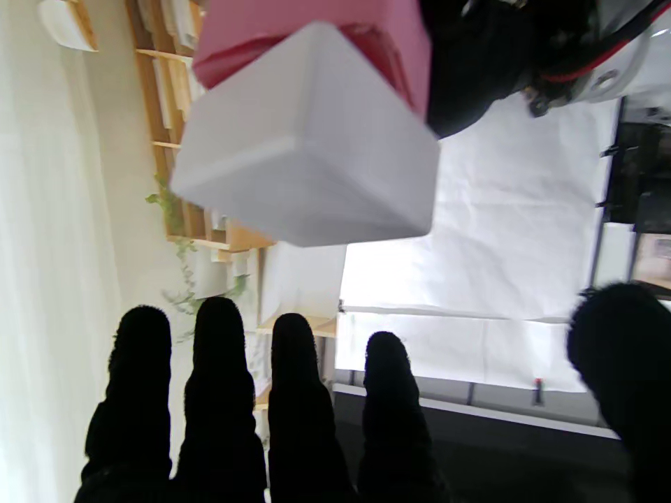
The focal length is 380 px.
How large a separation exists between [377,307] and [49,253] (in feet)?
4.985

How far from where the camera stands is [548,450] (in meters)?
3.455

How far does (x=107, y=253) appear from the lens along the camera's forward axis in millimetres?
359

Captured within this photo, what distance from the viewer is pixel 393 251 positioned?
172.0 centimetres

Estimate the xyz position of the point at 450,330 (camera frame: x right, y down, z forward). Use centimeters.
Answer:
(49.4, 34.4, 168.2)

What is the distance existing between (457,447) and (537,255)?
103.84 inches

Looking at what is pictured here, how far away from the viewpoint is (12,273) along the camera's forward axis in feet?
0.938

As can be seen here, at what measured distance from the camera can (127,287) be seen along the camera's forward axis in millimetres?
374

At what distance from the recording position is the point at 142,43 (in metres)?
0.438

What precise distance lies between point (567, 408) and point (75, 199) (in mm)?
4285

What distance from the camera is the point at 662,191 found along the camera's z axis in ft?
11.400

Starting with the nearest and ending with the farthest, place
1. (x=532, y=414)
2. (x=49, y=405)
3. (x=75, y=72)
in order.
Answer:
(x=49, y=405) < (x=75, y=72) < (x=532, y=414)

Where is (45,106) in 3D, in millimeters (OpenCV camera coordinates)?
(-262, -131, 327)

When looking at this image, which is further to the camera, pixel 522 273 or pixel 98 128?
pixel 522 273

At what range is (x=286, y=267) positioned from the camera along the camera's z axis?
728mm

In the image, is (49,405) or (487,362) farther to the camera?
(487,362)

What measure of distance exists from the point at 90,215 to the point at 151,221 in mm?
67

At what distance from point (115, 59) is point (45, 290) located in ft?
0.858

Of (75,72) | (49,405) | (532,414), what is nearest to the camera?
(49,405)

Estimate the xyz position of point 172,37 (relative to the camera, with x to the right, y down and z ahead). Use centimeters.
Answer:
(-21.3, -27.9, 48.5)

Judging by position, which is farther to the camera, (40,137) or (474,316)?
(474,316)

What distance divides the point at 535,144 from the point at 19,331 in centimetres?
173.6

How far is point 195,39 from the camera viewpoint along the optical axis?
524 millimetres
